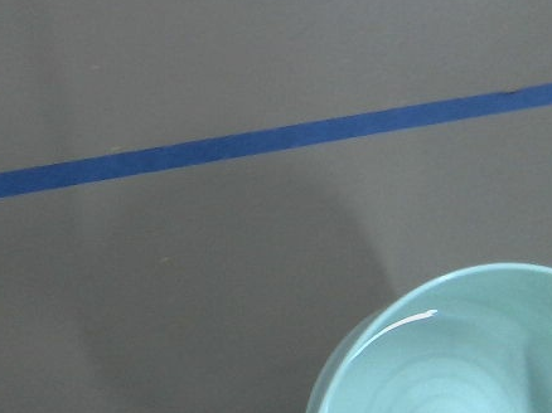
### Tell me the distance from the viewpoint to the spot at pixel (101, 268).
approximately 0.241 m

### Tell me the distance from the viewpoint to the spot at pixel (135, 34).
approximately 0.243 m

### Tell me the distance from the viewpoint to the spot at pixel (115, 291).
approximately 0.242 m

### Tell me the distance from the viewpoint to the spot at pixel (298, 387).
approximately 0.255 m

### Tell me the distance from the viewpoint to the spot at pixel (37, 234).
approximately 0.236 m

